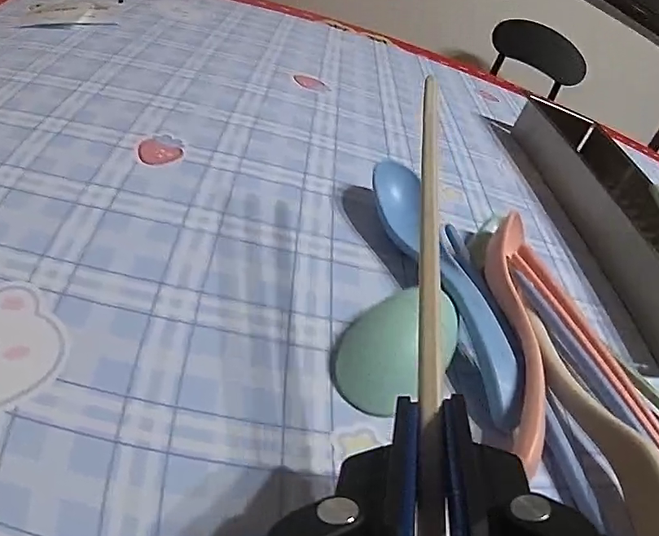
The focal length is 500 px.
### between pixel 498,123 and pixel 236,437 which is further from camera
pixel 498,123

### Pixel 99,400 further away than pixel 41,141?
no

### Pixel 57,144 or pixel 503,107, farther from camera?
pixel 503,107

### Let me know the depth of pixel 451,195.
30.0 centimetres

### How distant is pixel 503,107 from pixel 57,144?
42.3 centimetres

